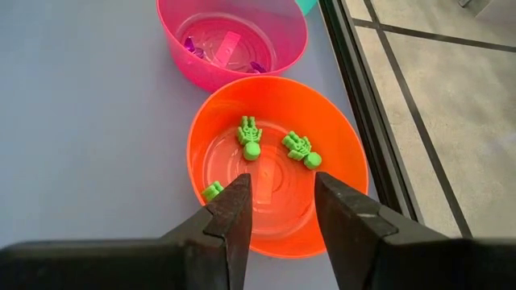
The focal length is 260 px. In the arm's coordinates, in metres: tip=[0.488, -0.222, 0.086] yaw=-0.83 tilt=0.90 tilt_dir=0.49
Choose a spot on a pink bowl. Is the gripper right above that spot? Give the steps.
Pink bowl: pixel (281, 48)
Spot straight below the gripper: (235, 226)
Error right in the image ≈ 0.031 m
Error up in the image ≈ 0.156 m
Image right, in the arm's axes = (cos(yaw), sin(yaw)) = (cos(-0.83), sin(-0.83)) = (0.675, -0.738)
Image up, in the arm's axes = (-sin(yaw), cos(yaw)) = (0.738, 0.675)
Move = error right · image right + error up · image up = 0.031 · (0.675, -0.738) + 0.156 · (0.738, 0.675) = (0.136, 0.082) m
New position = tip + move = (0.488, -0.222) + (0.136, 0.082) = (0.624, -0.140) m
Length of the move = √(0.136² + 0.082²) = 0.159 m
Lined up (within 0.02 m)? 0.159 ≥ 0.02, so no
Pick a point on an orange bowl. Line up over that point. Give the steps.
Orange bowl: pixel (339, 161)
Spot straight below the gripper: (235, 226)
Error right in the image ≈ 0.070 m
Error up in the image ≈ 0.046 m
Image right, in the arm's axes = (cos(yaw), sin(yaw)) = (cos(-0.83), sin(-0.83)) = (0.675, -0.738)
Image up, in the arm's axes = (-sin(yaw), cos(yaw)) = (0.738, 0.675)
Move = error right · image right + error up · image up = 0.070 · (0.675, -0.738) + 0.046 · (0.738, 0.675) = (0.081, -0.021) m
New position = tip + move = (0.488, -0.222) + (0.081, -0.021) = (0.569, -0.243) m
Length of the move = √(0.081² + (-0.021)²) = 0.084 m
Lined up before moving (within 0.02 m)? 0.084 ≥ 0.02, so no
